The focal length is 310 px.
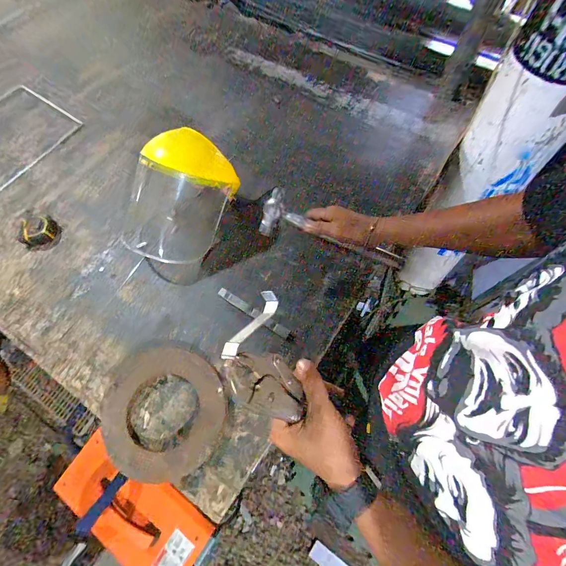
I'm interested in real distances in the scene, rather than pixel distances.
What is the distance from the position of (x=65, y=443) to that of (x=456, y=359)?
1.64 metres

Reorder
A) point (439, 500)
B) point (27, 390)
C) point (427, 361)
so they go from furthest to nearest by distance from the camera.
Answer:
point (27, 390) > point (427, 361) > point (439, 500)

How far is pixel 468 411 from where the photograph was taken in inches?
12.17

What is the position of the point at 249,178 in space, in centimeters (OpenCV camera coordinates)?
(-11.9, -37.6, 113.2)

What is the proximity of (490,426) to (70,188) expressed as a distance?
1.04 meters

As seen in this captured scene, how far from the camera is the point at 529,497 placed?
216 mm

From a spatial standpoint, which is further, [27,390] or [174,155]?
[27,390]

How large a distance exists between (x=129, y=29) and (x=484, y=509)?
2.00m

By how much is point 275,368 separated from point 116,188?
2.423ft

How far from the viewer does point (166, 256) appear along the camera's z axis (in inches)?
30.64

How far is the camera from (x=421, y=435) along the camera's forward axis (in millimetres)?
355

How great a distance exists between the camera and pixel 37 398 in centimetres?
141.0

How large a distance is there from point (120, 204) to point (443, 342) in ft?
2.61

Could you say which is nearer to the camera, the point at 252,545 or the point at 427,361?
the point at 427,361

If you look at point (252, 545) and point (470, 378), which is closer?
point (470, 378)

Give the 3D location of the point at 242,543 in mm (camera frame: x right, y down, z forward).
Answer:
(-157, 996, 1203)

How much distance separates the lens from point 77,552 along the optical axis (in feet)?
3.03

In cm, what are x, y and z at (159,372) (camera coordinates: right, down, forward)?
(-26.2, 18.9, 66.5)

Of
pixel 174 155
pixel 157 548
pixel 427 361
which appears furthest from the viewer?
pixel 157 548

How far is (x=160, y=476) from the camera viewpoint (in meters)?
0.58

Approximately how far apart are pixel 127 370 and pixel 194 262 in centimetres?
27.7

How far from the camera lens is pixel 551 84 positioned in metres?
0.63

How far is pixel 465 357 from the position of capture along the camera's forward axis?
362 millimetres
